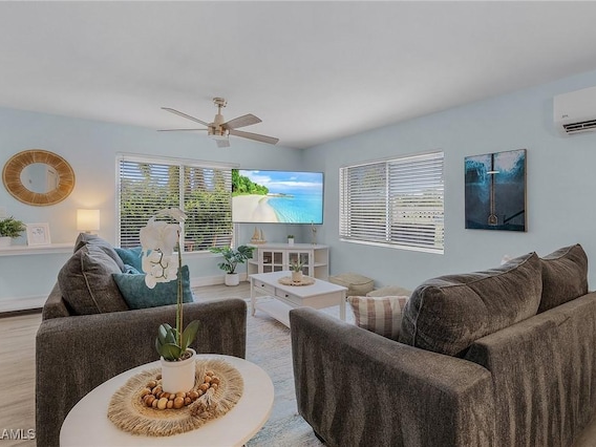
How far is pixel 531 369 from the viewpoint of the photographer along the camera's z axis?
47.3 inches

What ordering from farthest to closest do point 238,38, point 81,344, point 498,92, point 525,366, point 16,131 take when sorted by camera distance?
point 16,131
point 498,92
point 238,38
point 81,344
point 525,366

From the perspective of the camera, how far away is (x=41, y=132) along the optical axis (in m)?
3.88

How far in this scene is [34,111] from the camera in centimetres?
381

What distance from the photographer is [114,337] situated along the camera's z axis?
1.50m

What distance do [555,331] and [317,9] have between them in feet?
6.56

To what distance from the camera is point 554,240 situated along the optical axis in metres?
2.78

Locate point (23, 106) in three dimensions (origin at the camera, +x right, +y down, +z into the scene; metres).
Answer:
(-3.10, -1.32, 3.63)

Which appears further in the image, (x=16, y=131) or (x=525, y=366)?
(x=16, y=131)

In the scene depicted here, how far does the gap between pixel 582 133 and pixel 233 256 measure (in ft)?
14.4

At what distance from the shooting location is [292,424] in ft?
5.84

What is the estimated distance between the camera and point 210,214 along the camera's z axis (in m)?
5.23

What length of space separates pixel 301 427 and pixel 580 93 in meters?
3.10

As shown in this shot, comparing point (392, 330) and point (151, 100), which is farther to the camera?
point (151, 100)

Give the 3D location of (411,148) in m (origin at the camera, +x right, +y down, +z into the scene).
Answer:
(1.42, -0.93, 3.98)

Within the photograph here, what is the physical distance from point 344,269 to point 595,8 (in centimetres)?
385

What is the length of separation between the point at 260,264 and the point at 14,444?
11.9ft

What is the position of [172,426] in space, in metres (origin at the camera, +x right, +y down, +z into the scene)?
(-0.36, 0.58, 0.92)

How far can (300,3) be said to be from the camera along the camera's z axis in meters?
1.78

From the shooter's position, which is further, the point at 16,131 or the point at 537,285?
the point at 16,131

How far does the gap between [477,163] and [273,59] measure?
7.47ft

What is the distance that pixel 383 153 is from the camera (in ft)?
14.3

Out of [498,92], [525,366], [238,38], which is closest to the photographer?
[525,366]
